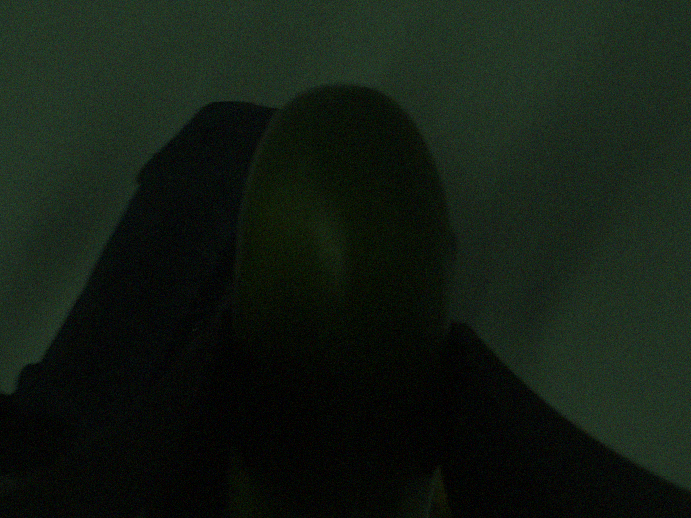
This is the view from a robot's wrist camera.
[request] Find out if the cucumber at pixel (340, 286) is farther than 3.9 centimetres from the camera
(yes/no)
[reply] Yes
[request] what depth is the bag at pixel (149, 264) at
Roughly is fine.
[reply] That's 24 centimetres.
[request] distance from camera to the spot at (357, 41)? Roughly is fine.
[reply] 43 centimetres or so.
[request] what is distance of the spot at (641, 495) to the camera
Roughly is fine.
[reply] I'd estimate 6 centimetres.
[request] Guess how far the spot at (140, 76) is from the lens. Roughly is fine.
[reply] It's 49 centimetres away.
